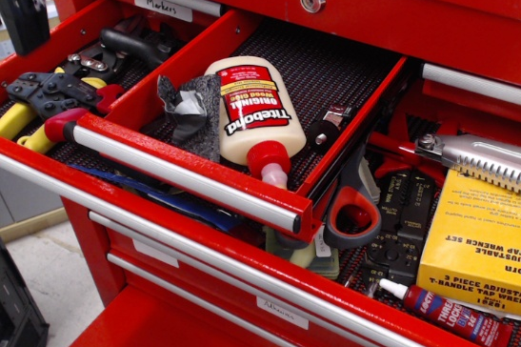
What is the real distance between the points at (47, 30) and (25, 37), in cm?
2.2
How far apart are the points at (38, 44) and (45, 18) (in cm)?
1.9
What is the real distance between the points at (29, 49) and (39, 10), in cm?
2.7
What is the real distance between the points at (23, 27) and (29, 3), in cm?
1.7
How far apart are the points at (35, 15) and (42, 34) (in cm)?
1.4
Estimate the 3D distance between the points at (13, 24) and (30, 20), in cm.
1.9
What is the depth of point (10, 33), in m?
0.380
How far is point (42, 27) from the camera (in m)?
0.398
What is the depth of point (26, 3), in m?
0.367
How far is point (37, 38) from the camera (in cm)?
39.8
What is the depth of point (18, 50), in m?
0.390
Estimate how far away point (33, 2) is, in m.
0.365
